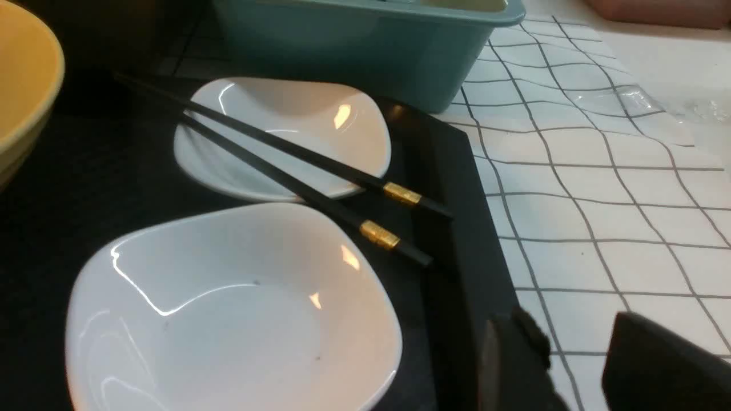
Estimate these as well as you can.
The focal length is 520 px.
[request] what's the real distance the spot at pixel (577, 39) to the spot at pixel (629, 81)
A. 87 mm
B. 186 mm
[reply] A
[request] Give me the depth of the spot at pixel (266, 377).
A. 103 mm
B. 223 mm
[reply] B
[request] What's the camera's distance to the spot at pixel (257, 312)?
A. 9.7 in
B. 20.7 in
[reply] A
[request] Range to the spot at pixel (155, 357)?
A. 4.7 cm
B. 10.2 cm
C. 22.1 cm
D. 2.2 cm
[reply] C
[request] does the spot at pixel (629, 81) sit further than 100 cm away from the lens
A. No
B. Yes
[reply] A
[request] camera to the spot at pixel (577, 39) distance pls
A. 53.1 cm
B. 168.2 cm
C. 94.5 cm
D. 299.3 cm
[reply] A
